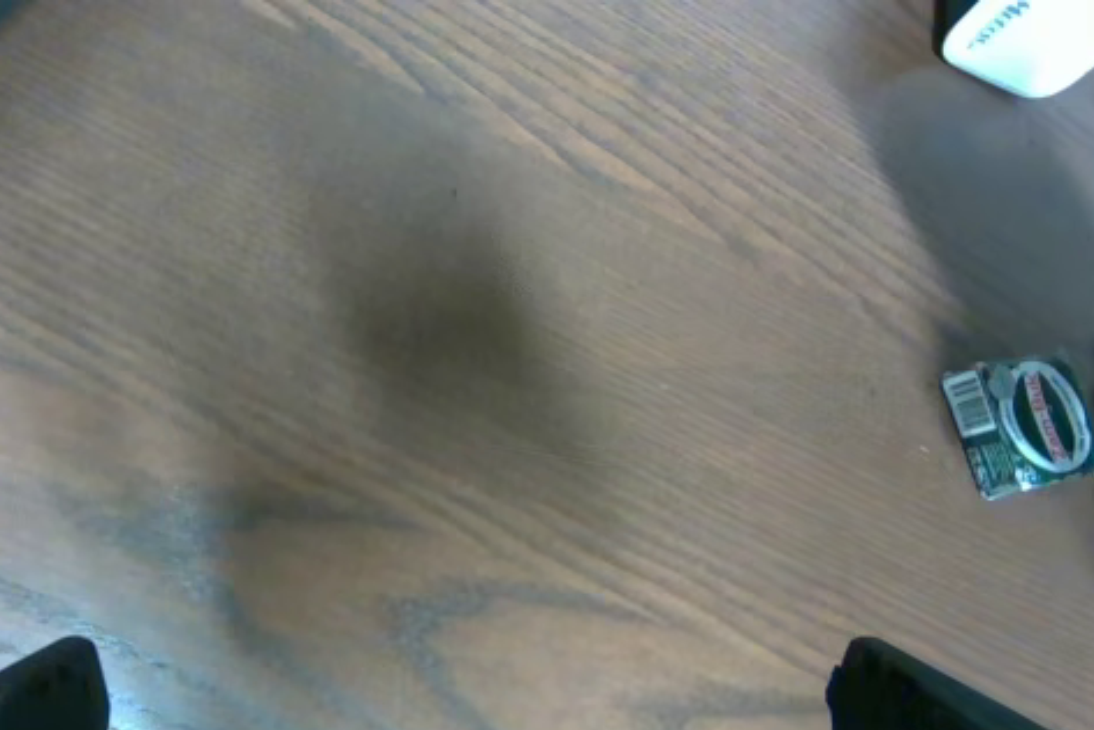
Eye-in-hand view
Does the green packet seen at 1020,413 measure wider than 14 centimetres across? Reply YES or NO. NO
